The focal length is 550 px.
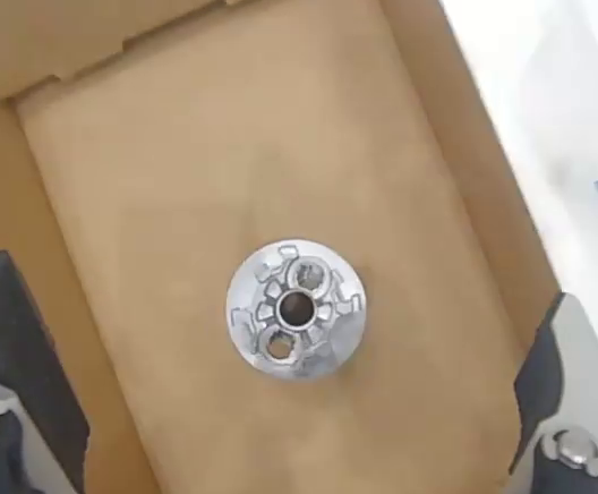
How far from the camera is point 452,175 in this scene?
282mm

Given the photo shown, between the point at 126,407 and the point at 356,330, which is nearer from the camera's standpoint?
the point at 356,330

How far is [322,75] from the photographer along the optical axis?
0.940 ft

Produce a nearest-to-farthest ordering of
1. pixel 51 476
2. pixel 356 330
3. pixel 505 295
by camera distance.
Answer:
pixel 51 476 → pixel 356 330 → pixel 505 295

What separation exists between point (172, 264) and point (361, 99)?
131 millimetres

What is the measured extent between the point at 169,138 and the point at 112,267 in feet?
0.250

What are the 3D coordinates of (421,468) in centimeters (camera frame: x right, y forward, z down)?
(6.3, 27.9, 11.4)

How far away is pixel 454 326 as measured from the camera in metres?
0.280

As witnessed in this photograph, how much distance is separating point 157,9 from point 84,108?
0.066m

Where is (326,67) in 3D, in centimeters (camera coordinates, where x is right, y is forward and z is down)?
(1.4, 28.6, -9.2)

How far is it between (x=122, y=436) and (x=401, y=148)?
8.10 inches

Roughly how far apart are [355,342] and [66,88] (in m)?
0.207

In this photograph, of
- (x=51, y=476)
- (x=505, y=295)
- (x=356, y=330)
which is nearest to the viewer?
(x=51, y=476)

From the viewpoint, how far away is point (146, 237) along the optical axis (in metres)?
0.289

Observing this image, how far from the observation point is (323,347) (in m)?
0.232

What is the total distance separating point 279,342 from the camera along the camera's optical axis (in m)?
0.241

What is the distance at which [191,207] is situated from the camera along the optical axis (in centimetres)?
28.8

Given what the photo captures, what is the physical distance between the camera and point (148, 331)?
28.7 centimetres

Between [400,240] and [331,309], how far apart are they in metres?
0.069

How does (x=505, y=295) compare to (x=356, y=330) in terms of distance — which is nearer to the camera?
(x=356, y=330)

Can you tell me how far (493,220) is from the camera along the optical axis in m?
0.250

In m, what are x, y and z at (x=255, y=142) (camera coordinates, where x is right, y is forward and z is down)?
(-0.023, 0.287, -0.055)
